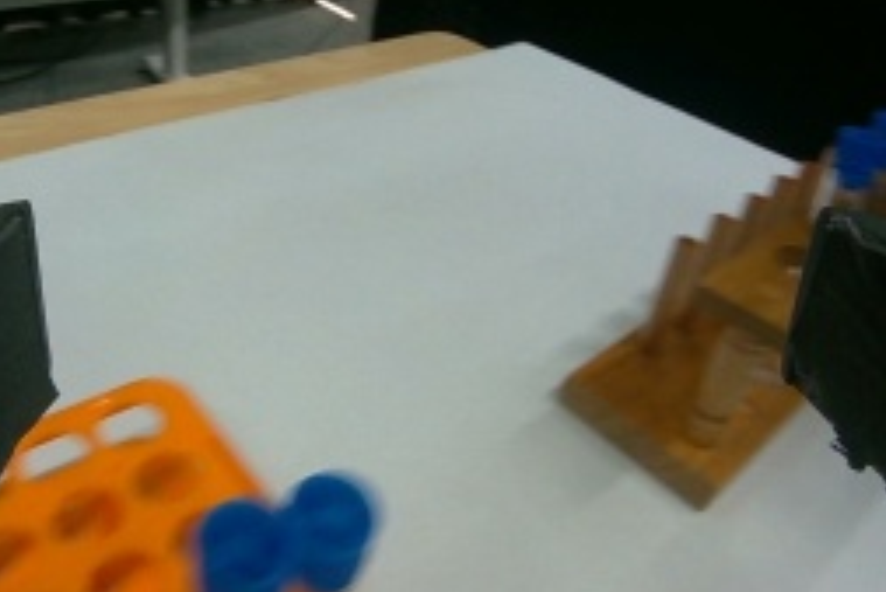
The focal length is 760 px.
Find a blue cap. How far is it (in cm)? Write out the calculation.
Location: (246, 558)
Edge pixels: (201, 560), (292, 560)
Size in pixels = 292 - 201 = 91 px
Actual size ≈ 1.4 cm
Distance from the camera = focal length · actual size / size in pixels = 760 · 1.4 / 91 = 11.7 cm
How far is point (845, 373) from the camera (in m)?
0.078
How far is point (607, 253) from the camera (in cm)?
41.7
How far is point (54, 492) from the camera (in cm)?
20.3
